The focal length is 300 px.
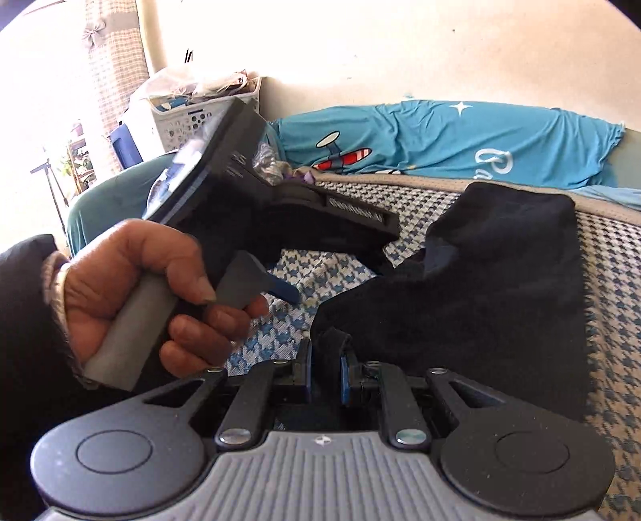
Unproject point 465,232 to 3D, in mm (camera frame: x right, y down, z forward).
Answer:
(171, -55, 327)

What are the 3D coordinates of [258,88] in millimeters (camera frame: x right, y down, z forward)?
(-202, -602, 801)

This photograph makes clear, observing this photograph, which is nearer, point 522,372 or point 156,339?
point 156,339

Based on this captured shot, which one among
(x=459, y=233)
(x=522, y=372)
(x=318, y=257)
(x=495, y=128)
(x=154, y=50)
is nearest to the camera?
(x=522, y=372)

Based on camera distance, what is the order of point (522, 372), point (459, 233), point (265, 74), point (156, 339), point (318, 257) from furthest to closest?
point (265, 74) → point (318, 257) → point (459, 233) → point (522, 372) → point (156, 339)

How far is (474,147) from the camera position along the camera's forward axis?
48.9 centimetres

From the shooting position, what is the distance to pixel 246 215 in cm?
16.7

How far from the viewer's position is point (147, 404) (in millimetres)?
65

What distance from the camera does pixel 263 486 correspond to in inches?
1.65

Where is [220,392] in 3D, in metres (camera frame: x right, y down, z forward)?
(-0.029, 0.033, 0.079)

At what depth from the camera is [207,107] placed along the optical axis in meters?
0.693

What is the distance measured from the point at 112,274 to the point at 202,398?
102 mm

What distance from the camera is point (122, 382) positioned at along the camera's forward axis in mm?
119

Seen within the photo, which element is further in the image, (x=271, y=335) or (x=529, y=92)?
(x=529, y=92)

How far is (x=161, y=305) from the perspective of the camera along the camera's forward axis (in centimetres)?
14.2

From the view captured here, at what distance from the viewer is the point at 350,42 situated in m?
0.601

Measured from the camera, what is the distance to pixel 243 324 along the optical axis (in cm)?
17.3

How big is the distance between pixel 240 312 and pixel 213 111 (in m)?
0.768

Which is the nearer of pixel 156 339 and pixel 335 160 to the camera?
pixel 156 339

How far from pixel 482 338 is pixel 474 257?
111mm

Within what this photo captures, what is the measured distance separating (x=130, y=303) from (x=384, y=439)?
5.56 inches

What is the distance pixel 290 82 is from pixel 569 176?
78.9 centimetres

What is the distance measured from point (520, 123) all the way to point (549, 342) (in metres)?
0.449
